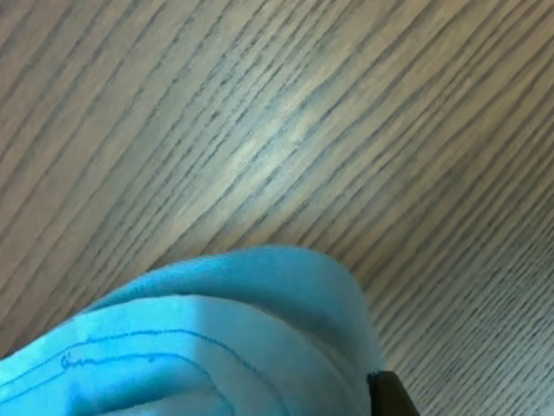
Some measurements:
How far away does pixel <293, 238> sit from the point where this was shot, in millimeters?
219 mm.
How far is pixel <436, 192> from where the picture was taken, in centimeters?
20.9 cm.
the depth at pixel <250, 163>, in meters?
0.220 m.
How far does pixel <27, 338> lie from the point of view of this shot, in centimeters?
24.0 cm.
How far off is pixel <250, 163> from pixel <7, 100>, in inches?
4.0 in.
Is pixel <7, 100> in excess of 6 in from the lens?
Yes.
